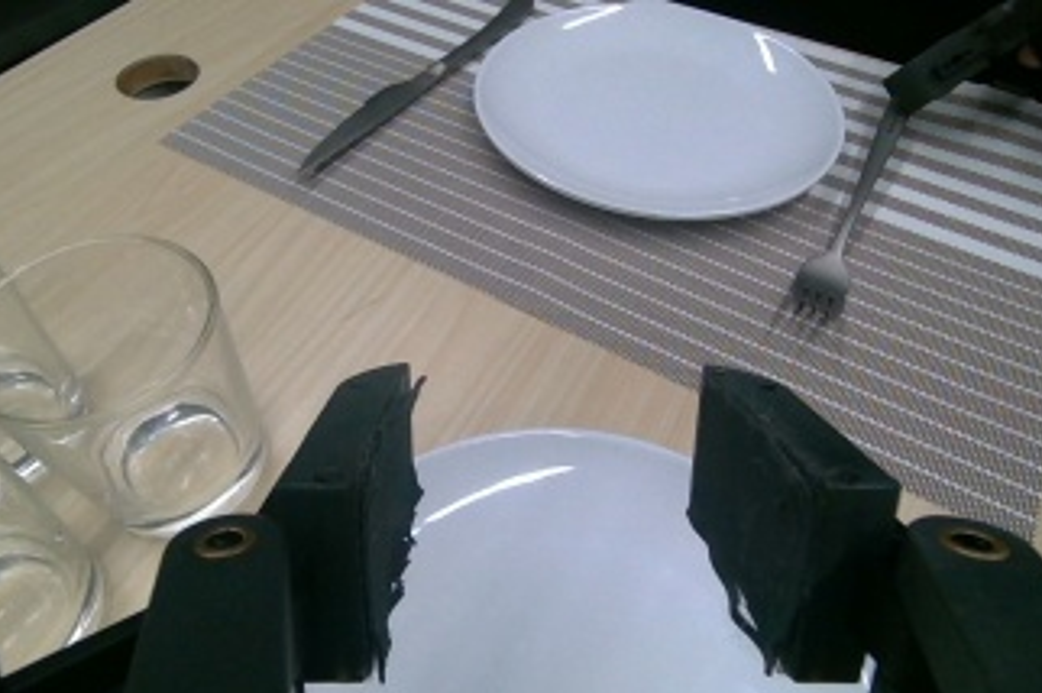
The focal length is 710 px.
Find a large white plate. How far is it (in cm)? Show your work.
Position in the image: (648, 105)
Endpoints: (480, 81), (838, 140)
Apparent size = sqrt((838 - 480)**2 + (140 - 81)**2) = 363 px
Physical size ~ 19.7 cm
Distance = focal length * physical size / apparent size = 710 * 19.7 / 363 = 38.5 cm
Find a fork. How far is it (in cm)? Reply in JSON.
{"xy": [820, 286], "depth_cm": 32.9}
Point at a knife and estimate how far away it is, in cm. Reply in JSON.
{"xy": [386, 105], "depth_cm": 40.5}
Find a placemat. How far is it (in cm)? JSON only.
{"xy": [930, 370], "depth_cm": 30.4}
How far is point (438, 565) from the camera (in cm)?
24.3
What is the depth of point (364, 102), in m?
0.41
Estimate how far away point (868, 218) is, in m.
0.36
